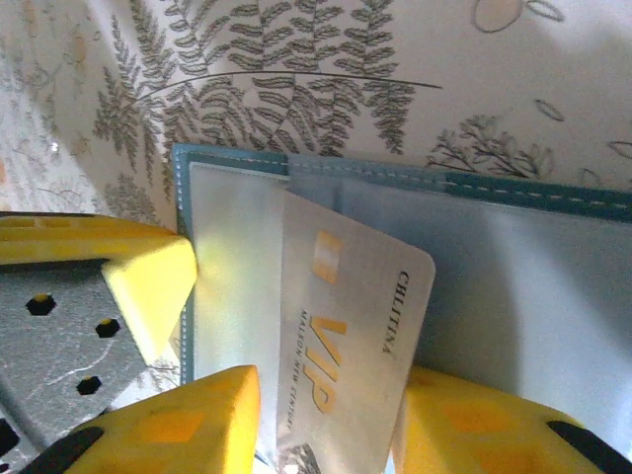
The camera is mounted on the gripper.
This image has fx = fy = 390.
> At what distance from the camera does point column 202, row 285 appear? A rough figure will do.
~0.14 m
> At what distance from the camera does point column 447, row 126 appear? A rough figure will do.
~0.08 m
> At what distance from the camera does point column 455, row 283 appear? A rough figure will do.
~0.08 m
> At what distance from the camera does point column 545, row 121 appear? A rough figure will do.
~0.07 m
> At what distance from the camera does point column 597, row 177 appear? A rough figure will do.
~0.07 m
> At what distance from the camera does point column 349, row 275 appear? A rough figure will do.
~0.09 m
